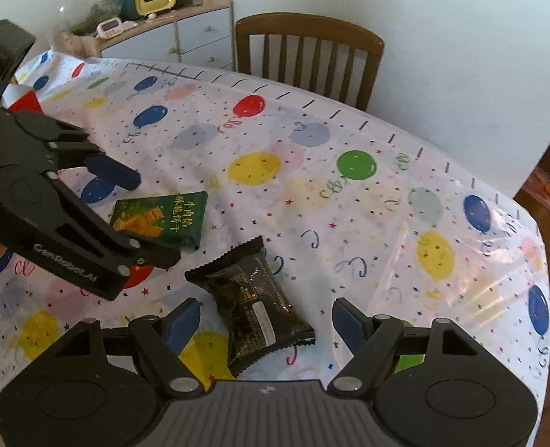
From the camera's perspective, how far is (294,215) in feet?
0.73

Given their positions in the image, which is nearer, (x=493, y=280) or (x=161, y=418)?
(x=161, y=418)

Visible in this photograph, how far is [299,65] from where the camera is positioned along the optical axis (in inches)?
31.79

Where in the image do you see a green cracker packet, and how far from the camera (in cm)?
[162, 218], 20.3 cm

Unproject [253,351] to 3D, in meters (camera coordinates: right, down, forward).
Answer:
(-0.012, 0.071, 0.144)

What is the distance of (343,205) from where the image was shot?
0.23 m

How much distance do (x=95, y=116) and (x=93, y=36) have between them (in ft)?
1.53

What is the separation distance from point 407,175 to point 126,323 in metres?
0.28

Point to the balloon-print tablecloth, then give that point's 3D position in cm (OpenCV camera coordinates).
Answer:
(344, 218), at (5.7, -0.4, 22.4)

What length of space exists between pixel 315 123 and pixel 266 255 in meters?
0.18

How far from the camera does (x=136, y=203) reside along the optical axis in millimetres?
213

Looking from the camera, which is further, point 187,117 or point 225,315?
point 187,117

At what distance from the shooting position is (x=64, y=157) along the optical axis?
0.478 feet

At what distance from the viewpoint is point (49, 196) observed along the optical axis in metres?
0.10

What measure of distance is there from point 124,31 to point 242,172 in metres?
0.79

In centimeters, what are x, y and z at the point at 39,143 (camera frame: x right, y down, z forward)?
(-15.0, -5.4, 12.5)

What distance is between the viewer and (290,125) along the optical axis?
11.90 inches

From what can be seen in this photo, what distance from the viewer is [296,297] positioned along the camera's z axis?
0.18 metres

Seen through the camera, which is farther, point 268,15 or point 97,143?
point 268,15

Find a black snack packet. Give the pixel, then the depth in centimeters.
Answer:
(254,304), 14.8 centimeters
